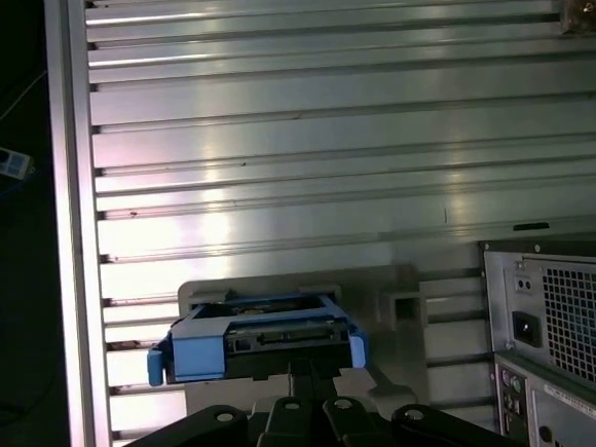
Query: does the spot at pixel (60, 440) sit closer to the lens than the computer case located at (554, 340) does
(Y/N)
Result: N
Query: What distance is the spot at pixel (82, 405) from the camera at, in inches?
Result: 14.1 inches
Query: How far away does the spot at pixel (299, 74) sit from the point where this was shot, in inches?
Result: 15.1 inches
